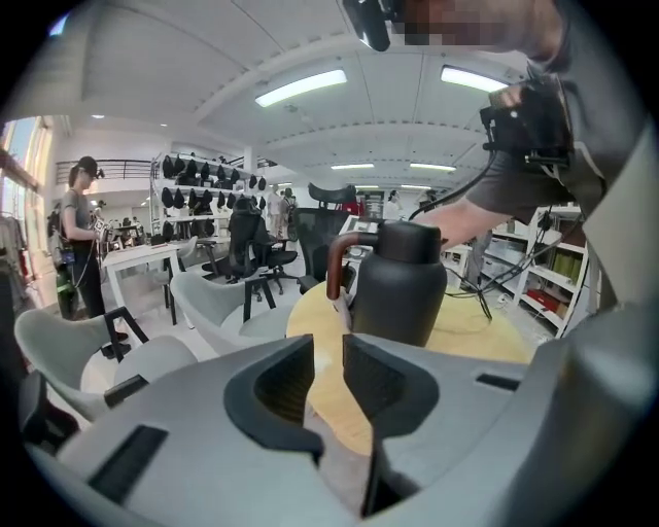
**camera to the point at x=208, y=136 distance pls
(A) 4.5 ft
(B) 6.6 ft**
B

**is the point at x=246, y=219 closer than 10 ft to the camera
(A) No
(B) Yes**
B

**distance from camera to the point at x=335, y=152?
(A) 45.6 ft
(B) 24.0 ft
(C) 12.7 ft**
C

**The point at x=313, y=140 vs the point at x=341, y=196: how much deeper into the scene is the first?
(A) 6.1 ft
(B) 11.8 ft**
A

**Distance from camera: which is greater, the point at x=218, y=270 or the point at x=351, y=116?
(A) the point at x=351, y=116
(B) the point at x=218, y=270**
A

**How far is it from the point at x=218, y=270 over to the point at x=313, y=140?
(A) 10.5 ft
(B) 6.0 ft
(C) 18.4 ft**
A

